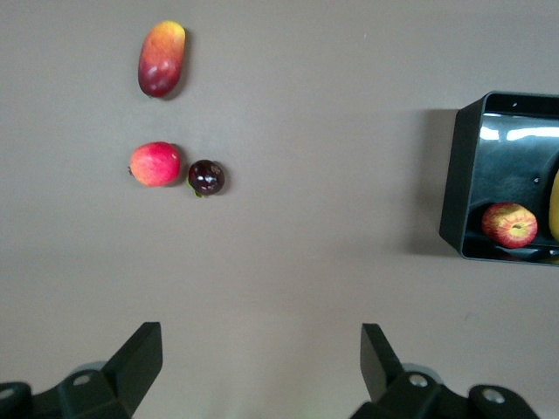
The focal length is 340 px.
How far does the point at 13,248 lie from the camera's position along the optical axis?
640mm

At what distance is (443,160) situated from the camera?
22.73 inches

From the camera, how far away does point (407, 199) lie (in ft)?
1.935

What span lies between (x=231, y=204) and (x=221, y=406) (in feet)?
1.332

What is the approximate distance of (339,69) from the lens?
1.845 feet

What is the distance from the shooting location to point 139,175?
549mm

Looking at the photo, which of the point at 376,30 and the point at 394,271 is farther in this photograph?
the point at 394,271

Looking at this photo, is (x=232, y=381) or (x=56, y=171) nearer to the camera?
(x=56, y=171)

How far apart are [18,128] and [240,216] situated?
1.410 ft

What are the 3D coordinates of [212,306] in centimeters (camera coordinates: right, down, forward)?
(-13.1, 17.7, 63.9)

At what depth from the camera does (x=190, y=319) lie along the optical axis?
64.5cm

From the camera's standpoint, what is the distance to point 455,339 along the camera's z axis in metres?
0.623

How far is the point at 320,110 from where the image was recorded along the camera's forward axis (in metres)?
0.574

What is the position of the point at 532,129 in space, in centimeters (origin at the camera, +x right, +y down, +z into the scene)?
(42.0, -14.1, 56.3)

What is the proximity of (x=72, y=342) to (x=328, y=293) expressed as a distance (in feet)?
1.686

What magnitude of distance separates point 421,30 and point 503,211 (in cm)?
32.0

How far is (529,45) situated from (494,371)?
57.4 cm

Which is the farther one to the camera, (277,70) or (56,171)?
(56,171)

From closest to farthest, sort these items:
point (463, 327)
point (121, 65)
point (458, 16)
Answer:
point (458, 16)
point (121, 65)
point (463, 327)

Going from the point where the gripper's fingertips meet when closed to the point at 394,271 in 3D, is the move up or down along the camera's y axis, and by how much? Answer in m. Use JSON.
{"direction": "down", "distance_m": 0.042}

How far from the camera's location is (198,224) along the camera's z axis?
0.616 m

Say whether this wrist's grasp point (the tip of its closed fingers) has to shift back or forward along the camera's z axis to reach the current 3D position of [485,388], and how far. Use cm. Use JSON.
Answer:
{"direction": "back", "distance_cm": 6.5}

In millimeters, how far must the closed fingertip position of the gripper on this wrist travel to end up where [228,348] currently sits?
533

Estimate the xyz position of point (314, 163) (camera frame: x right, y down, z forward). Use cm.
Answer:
(5.6, -8.6, 58.8)

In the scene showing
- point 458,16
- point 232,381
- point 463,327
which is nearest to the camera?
point 458,16

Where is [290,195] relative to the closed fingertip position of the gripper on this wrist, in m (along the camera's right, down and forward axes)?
(0.025, -0.094, 0.434)

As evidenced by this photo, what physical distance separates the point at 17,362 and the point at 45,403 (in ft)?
2.554
